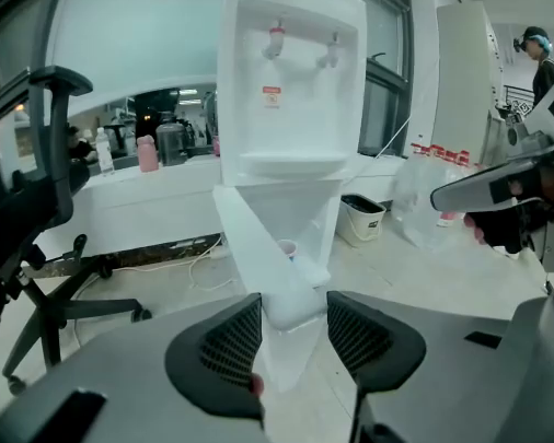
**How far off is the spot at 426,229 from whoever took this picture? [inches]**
25.8 in.

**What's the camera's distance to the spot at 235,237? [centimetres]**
16.3 cm.

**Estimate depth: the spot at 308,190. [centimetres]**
43.4 cm.

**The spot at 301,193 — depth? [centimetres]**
44.5 cm.

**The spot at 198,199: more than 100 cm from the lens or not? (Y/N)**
N.

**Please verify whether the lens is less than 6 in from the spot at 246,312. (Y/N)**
Y.

